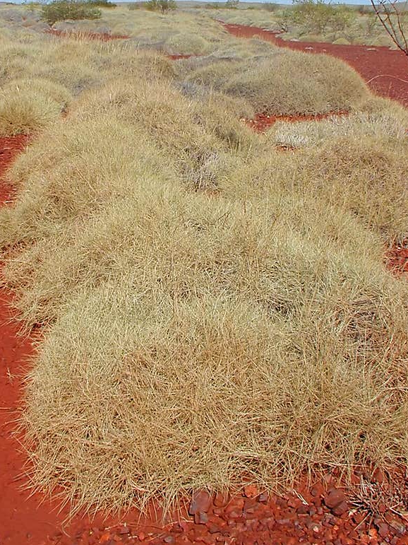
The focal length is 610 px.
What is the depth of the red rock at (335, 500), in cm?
281.4
